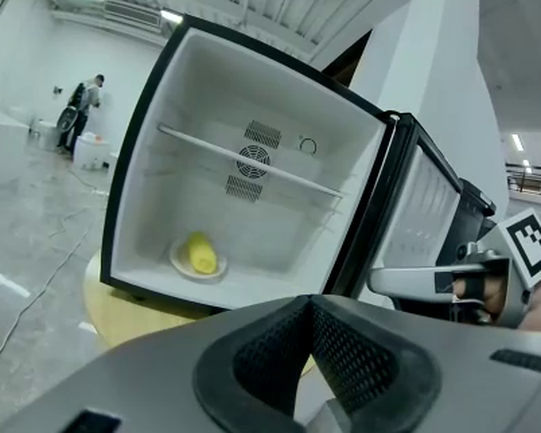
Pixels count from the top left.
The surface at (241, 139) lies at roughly 487 mm from the camera.
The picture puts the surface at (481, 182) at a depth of 616 mm.
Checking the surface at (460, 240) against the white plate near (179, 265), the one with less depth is the white plate near (179, 265).
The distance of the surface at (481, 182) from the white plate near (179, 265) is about 1175 mm.
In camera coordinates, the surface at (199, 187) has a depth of 502 mm.
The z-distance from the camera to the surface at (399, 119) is 299 mm.
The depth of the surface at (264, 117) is 479 mm.
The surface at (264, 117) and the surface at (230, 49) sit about 227 mm from each other.
